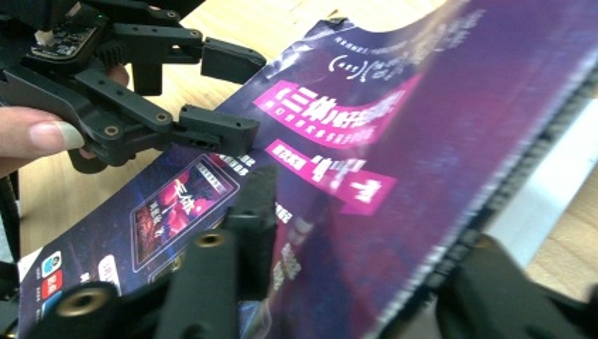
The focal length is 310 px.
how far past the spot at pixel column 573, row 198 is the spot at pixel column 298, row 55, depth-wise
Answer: approximately 67 mm
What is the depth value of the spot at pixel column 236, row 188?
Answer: approximately 159 mm
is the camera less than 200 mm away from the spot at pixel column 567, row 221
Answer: yes
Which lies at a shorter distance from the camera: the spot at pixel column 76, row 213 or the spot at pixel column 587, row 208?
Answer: the spot at pixel column 587, row 208
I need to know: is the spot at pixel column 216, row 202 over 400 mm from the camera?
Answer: no
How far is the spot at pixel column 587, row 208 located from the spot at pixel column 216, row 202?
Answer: approximately 163 mm
